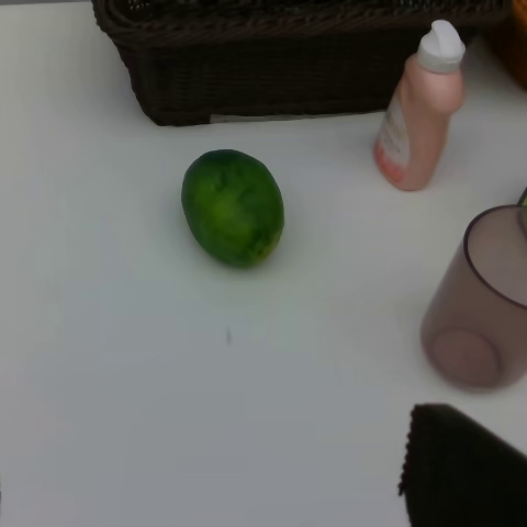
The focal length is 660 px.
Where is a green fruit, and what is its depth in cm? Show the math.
Location: (233, 210)
Edge pixels: (206, 152), (261, 261)
Span in pixels = √((261 − 206)² + (261 − 152)²) = 122 px
Real span ≈ 8.3 cm
Depth = focal length × real span / span in pixels = 660 × 8.3 / 122 = 44.9 cm
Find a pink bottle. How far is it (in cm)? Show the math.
Location: (417, 115)
Edge pixels: (393, 184), (455, 29)
Span in pixels = √((455 − 393)² + (184 − 29)²) = 167 px
Real span ≈ 11.5 cm
Depth = focal length × real span / span in pixels = 660 × 11.5 / 167 = 45.4 cm
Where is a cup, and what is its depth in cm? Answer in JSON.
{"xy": [483, 309], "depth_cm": 33.7}
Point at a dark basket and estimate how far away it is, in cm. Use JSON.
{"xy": [296, 56], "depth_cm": 47.9}
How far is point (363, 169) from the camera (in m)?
0.508
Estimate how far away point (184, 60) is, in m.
0.474
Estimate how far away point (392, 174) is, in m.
0.487
